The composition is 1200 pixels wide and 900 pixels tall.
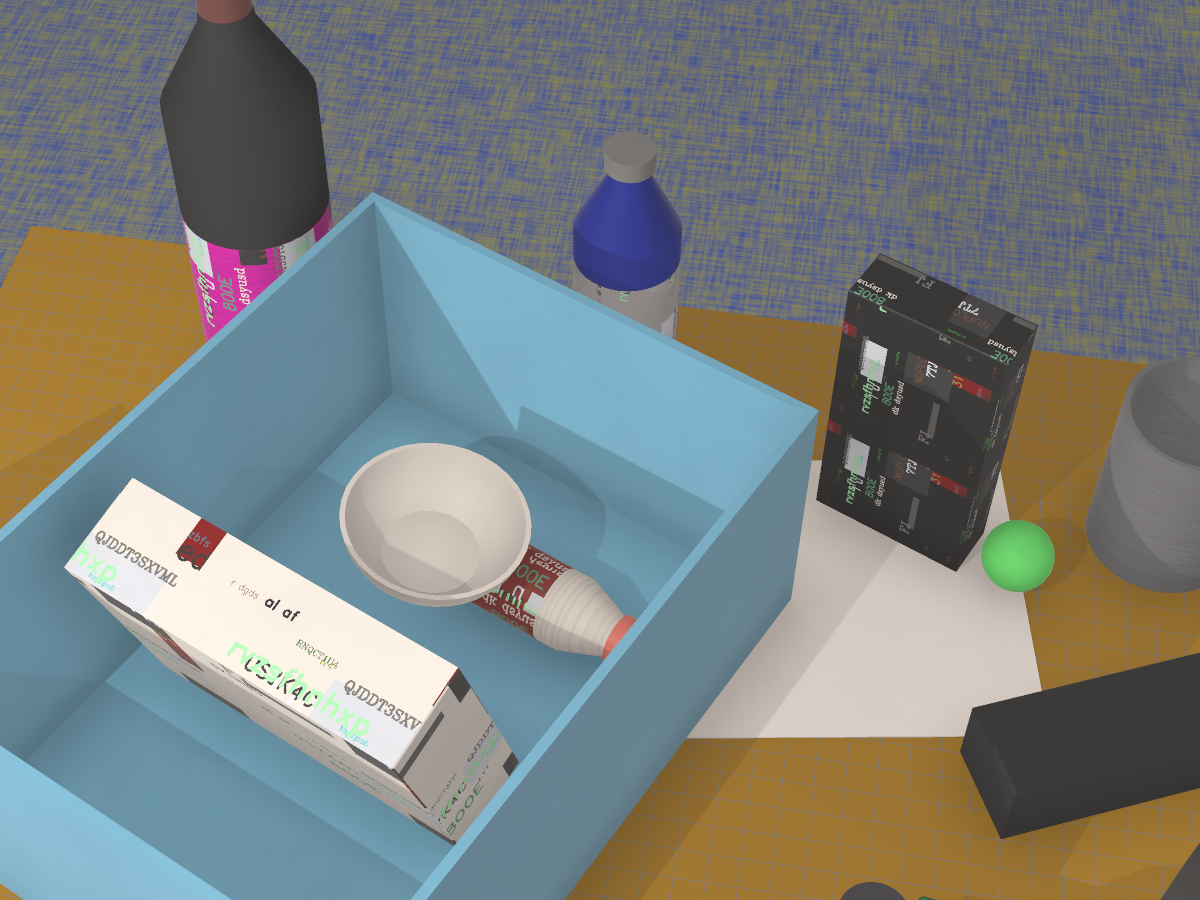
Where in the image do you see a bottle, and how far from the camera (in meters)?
[243,157], 1.109 meters

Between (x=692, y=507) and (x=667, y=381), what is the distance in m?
0.10

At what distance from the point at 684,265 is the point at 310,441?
1301mm

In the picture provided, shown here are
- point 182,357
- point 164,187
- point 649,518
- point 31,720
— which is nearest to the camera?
point 31,720

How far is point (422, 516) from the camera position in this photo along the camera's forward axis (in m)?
1.16

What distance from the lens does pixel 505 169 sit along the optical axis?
101.97 inches

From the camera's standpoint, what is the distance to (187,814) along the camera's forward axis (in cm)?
109.5

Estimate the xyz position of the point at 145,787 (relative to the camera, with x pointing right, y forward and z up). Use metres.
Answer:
(-0.250, 1.105, -0.186)

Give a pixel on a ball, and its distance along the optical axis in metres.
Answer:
(1017, 555), 1.173 metres

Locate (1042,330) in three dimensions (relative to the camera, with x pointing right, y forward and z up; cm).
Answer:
(53.3, 241.9, 14.4)

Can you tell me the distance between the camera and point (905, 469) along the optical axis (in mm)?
1177

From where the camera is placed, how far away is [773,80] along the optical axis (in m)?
2.71

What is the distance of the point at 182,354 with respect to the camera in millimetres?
1320

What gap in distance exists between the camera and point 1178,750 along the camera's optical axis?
3.539 ft

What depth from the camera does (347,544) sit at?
1103mm

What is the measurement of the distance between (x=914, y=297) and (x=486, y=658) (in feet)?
1.05

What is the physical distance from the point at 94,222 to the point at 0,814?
5.373 feet

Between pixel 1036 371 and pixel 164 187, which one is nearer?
pixel 1036 371
